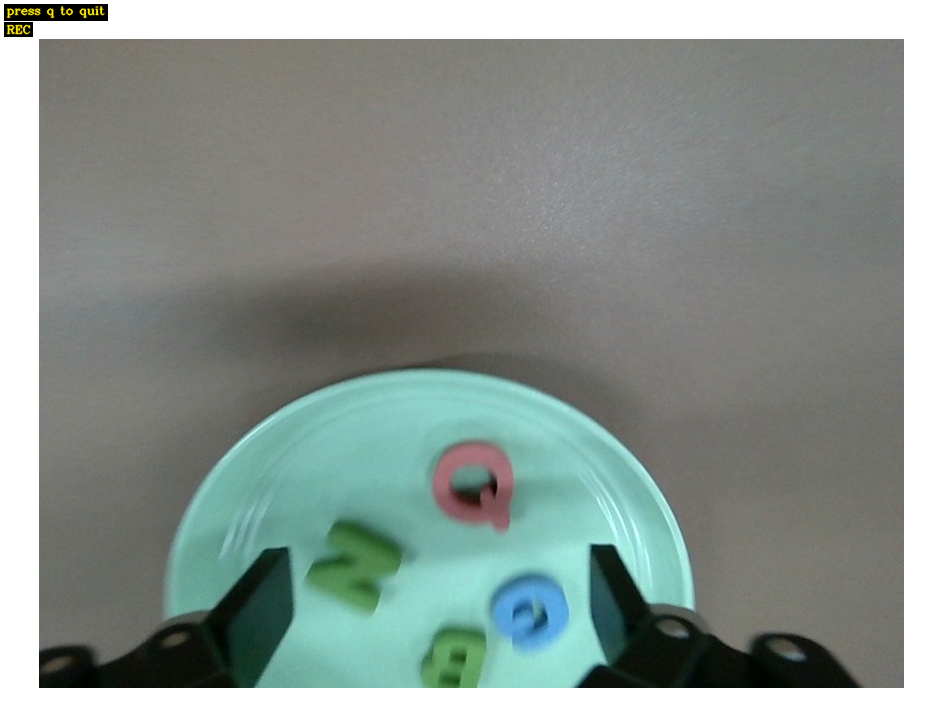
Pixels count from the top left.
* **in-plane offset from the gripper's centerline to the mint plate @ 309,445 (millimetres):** left by 53 and up by 24
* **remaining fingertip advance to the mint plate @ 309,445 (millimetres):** 43
